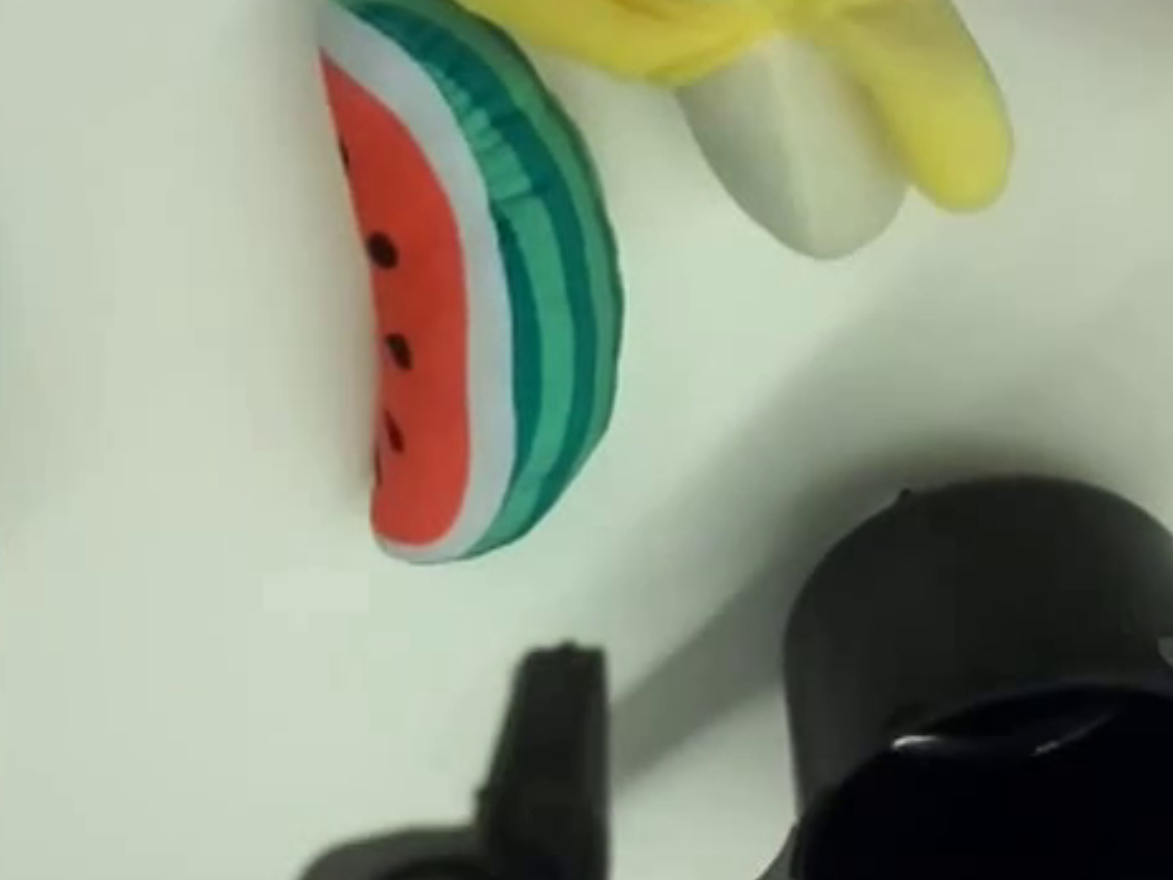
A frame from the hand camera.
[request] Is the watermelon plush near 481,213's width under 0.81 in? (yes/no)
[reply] no
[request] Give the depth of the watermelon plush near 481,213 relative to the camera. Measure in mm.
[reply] In camera coordinates, the watermelon plush near 481,213 has a depth of 372 mm.
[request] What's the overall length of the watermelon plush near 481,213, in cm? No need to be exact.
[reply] From one end to the other, the watermelon plush near 481,213 is roughly 12 cm.
